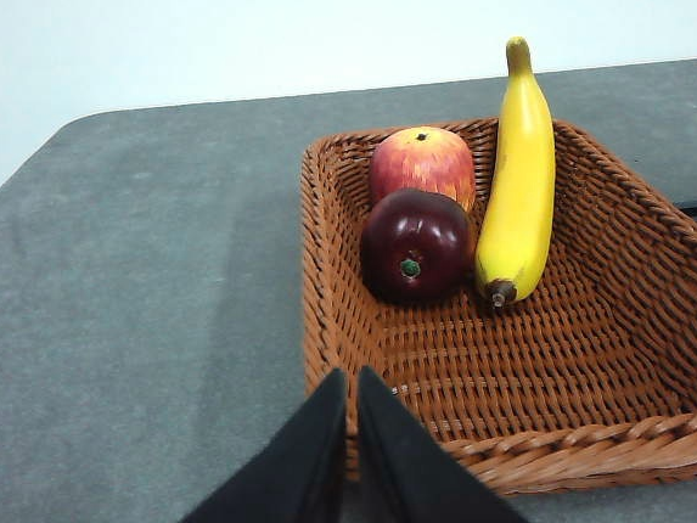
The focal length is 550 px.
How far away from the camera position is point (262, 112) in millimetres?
651

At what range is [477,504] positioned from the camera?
0.239ft

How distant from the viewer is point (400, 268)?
0.952ft

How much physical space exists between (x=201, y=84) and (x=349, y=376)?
1.819ft

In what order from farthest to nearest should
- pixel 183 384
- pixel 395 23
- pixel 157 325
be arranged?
pixel 395 23 > pixel 157 325 > pixel 183 384

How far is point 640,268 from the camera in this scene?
0.952 ft

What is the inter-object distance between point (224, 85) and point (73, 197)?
26.7 centimetres

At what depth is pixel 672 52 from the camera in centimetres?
71.3

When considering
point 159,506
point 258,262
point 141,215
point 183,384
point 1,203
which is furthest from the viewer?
point 1,203

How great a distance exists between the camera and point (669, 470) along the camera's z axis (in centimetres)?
21.3

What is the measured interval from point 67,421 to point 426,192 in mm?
217

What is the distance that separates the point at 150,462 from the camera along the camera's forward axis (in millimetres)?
252

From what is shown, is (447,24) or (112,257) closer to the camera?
(112,257)

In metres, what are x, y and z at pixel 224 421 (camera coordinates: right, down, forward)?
(-0.060, 0.077, 0.269)

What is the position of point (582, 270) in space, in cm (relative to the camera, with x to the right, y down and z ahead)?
(14.1, 0.5, 33.4)

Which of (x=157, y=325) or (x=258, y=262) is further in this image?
(x=258, y=262)

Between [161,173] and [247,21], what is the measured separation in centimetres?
23.9

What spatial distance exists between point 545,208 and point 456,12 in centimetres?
43.0

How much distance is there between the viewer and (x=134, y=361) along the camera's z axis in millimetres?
307

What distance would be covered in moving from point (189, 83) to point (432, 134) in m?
0.43

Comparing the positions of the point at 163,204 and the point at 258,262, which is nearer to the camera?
the point at 258,262

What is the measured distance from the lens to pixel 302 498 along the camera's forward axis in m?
0.07

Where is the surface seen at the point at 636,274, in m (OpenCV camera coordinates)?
(0.152, 0.007, 0.292)
